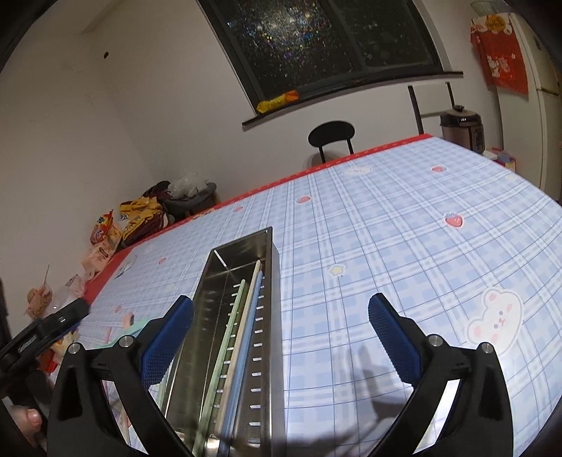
Along the viewing direction, how far away is the spot at pixel column 157, row 105? Use a full sentence.
From where the picture was taken, the spot at pixel column 157, row 105 is about 41.7 inches away.
Estimate the camera's range to the spot at pixel column 449, row 256. Use a full sentence.
From the viewpoint of this photo, the spot at pixel column 449, row 256 is 6.6 inches away.
Give me the range from the camera to the spot at pixel column 352, row 202. Use a full sentence.
Seen from the camera, the spot at pixel column 352, row 202 lies at a depth of 13.0 inches.
Of the two, the spot at pixel column 421, row 285 and the spot at pixel column 198, row 207, which is closest to the camera? Use a full sentence.
Checking the spot at pixel column 421, row 285 against the spot at pixel column 198, row 207, the one with less depth is the spot at pixel column 421, row 285.
How far away from the viewer does the spot at pixel column 336, row 351 sit? Use a full sentence.
The depth of the spot at pixel column 336, row 351 is 6.0 inches.
Can you tell how far the spot at pixel column 252, row 353 is from the camera? Use a full sentence.
Relative to the camera, the spot at pixel column 252, row 353 sits at a depth of 7.1 inches.
